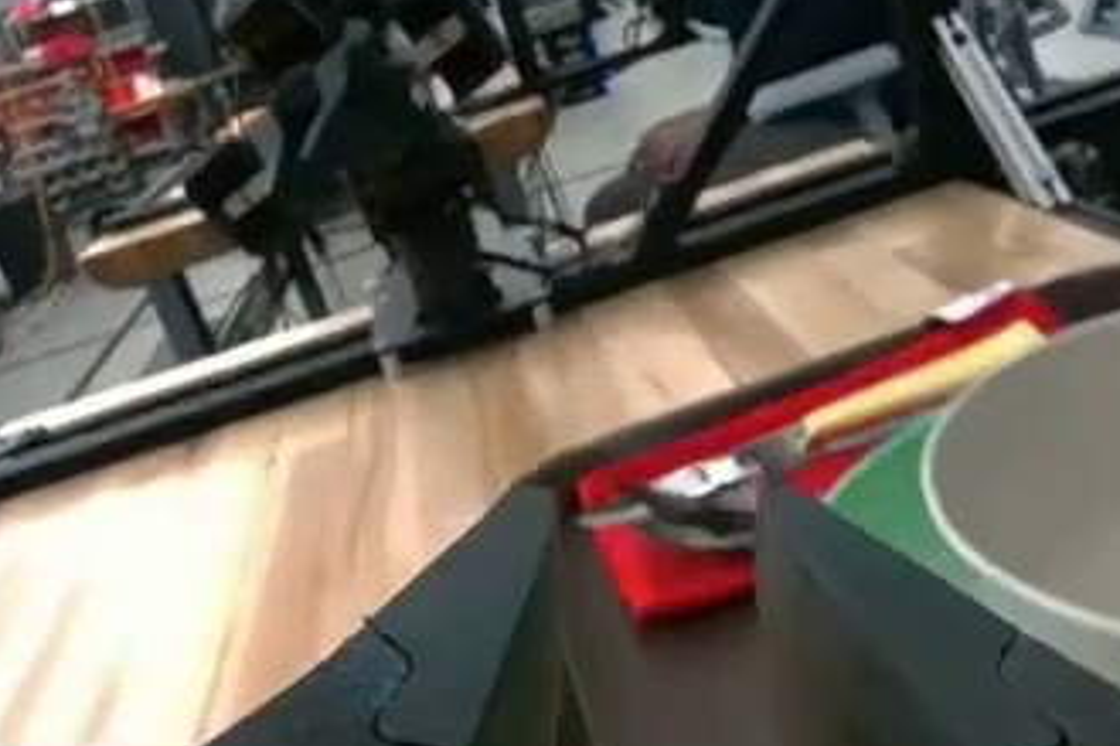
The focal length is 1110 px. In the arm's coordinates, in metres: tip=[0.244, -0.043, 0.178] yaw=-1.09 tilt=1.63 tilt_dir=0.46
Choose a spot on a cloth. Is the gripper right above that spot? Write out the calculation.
Cloth: at (675, 584)
Spot straight below the gripper: below the picture
Error right in the picture ≈ -0.017 m
Error up in the picture ≈ 0.270 m
Picture right, in the arm's axes = (cos(yaw), sin(yaw)) = (cos(-1.09), sin(-1.09)) = (0.462, -0.887)
Picture up, in the arm's axes = (-sin(yaw), cos(yaw)) = (0.887, 0.462)
Move = error right × picture right + error up × picture up = -0.017 × (0.462, -0.887) + 0.270 × (0.887, 0.462) = (0.232, 0.140) m
Goal = tip + move = (0.244, -0.043) + (0.232, 0.140) = (0.476, 0.097) m
Distance to move = √(0.232² + 0.140²) = 0.271 m
Lined up (within 0.02 m)? 0.271 ≥ 0.02, so no
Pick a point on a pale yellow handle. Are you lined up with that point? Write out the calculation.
Pale yellow handle: at (849, 413)
Spot straight below the gripper: below the picture
Error right in the picture ≈ 0.072 m
Error up in the picture ≈ 0.357 m
Picture right, in the arm's axes = (cos(yaw), sin(yaw)) = (cos(-1.09), sin(-1.09)) = (0.462, -0.887)
Picture up, in the arm's axes = (-sin(yaw), cos(yaw)) = (0.887, 0.462)
Move = error right × picture right + error up × picture up = 0.072 × (0.462, -0.887) + 0.357 × (0.887, 0.462) = (0.350, 0.101) m
Goal = tip + move = (0.244, -0.043) + (0.350, 0.101) = (0.594, 0.058) m
Distance to move = √(0.350² + 0.101²) = 0.364 m
Lined up (within 0.02 m)? 0.364 ≥ 0.02, so no
